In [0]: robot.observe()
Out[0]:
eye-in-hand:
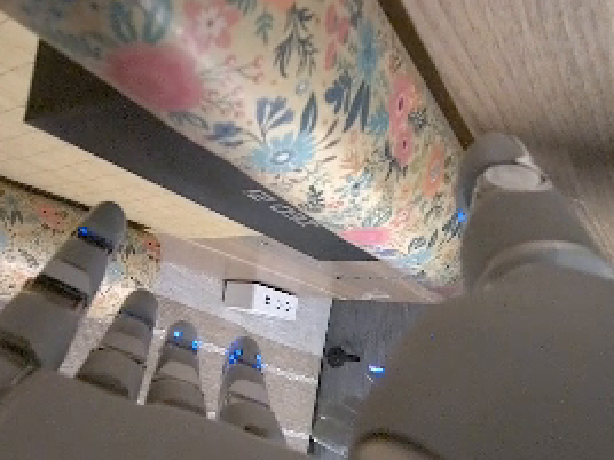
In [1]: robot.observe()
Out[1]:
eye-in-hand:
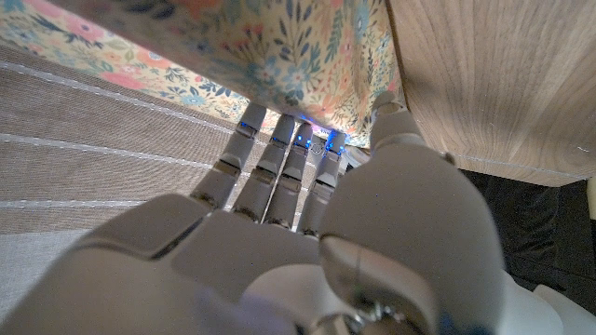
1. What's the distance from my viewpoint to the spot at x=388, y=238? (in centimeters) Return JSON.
{"value_cm": 4.9}
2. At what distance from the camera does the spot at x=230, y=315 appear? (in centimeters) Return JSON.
{"value_cm": 5.1}
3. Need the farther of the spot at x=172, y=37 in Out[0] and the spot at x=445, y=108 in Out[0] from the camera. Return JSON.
{"value": "spot at x=445, y=108 in Out[0]"}
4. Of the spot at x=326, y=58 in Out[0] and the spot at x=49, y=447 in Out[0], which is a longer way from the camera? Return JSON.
{"value": "spot at x=326, y=58 in Out[0]"}
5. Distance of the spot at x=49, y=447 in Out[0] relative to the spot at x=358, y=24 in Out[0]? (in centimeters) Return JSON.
{"value_cm": 12.6}
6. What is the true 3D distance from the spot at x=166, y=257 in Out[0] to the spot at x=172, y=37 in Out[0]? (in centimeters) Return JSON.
{"value_cm": 68.9}
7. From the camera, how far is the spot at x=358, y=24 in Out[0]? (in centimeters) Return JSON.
{"value_cm": 14.8}
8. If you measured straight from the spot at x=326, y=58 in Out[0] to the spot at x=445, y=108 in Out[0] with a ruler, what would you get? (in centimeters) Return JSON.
{"value_cm": 13.7}
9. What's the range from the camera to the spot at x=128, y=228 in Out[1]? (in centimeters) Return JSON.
{"value_cm": 5.8}
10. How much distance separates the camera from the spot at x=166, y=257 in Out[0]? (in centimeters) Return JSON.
{"value_cm": 76.2}
